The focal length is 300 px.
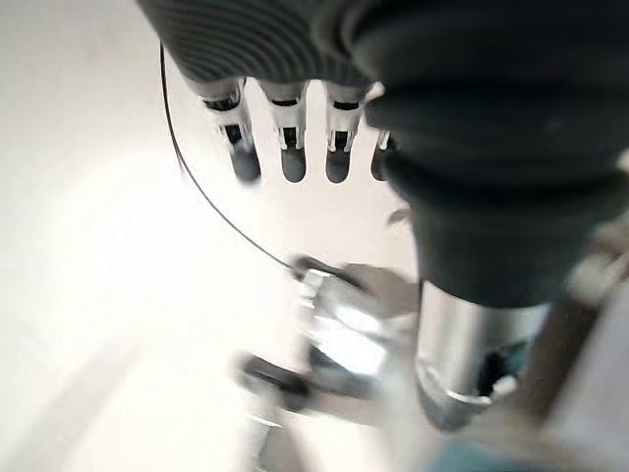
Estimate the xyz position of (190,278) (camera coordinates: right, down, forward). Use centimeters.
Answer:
(-26.3, 3.9, 66.1)

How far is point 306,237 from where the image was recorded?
0.67 meters

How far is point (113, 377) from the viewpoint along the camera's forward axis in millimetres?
676

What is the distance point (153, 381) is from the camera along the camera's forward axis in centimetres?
67.1

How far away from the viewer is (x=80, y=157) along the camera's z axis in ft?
2.16

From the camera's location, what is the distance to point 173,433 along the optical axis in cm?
67.2

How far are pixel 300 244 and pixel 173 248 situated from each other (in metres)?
0.28

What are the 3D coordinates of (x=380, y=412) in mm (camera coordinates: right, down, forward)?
(154, 337, 680)

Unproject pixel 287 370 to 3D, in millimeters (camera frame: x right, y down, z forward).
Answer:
(-51, 232, 645)

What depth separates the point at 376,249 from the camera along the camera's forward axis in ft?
2.24

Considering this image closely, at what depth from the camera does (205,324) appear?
0.66m

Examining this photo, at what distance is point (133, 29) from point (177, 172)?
307 millimetres

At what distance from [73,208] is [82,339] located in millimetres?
286

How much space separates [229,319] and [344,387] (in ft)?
0.98

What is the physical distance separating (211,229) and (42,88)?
46.7 cm

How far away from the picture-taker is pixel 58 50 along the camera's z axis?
647mm

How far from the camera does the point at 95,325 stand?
0.67m

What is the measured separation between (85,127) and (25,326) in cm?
45.9
